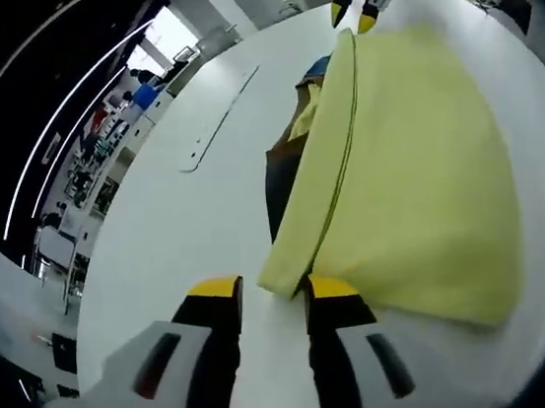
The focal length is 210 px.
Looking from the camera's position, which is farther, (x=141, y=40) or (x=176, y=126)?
(x=141, y=40)

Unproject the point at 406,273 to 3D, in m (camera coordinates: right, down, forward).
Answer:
(0.077, 0.041, 0.097)

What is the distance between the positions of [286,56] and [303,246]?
0.379m

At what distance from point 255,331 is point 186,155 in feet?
1.044

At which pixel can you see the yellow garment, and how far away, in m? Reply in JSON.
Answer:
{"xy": [409, 175], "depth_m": 0.121}

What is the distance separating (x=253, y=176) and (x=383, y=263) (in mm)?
153

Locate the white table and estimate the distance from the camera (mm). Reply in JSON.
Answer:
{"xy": [182, 234], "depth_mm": 245}

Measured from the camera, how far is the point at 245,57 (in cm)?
49.8

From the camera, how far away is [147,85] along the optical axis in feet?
5.816

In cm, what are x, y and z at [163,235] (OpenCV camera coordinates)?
(-16.1, 4.8, 27.4)

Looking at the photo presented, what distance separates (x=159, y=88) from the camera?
1931mm

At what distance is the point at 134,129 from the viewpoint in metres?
1.665

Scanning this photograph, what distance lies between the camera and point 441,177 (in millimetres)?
105

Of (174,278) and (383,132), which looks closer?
(383,132)

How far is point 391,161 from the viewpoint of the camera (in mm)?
133

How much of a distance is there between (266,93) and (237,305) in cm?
30.5

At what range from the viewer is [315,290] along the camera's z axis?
96 millimetres

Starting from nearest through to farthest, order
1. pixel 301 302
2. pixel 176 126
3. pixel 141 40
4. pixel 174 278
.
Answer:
pixel 301 302 → pixel 174 278 → pixel 176 126 → pixel 141 40

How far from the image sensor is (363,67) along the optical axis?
0.194 meters
